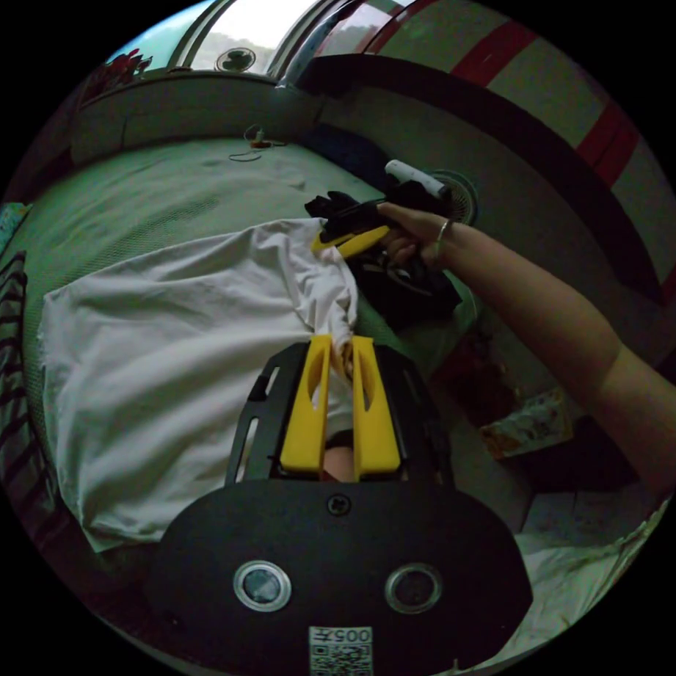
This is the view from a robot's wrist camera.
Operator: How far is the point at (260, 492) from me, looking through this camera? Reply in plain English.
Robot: In camera coordinates, the point at (260, 492) has a depth of 4.6 cm.
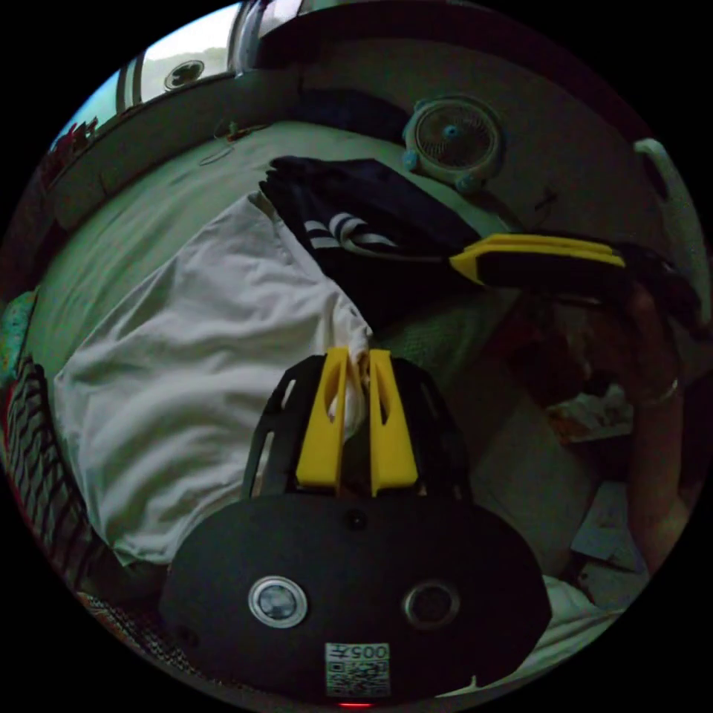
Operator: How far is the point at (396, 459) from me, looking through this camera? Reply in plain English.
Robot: In camera coordinates, the point at (396, 459) has a depth of 6.9 cm.
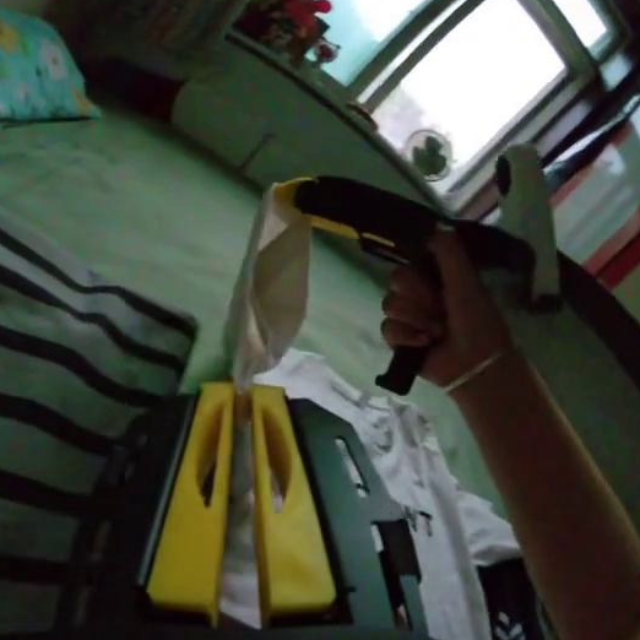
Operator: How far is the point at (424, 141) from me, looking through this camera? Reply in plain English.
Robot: In camera coordinates, the point at (424, 141) has a depth of 189.7 cm.
